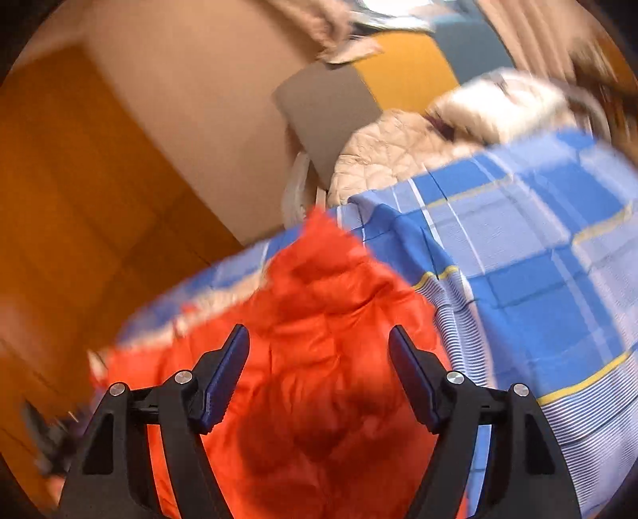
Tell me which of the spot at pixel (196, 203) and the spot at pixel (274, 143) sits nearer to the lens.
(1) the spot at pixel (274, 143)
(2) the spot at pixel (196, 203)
1
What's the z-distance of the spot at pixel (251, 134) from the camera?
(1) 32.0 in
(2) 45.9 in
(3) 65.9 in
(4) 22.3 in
2
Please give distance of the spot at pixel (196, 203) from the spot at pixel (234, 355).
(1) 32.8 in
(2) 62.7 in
2
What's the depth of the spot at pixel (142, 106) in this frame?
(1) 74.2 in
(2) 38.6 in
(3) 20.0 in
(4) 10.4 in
2
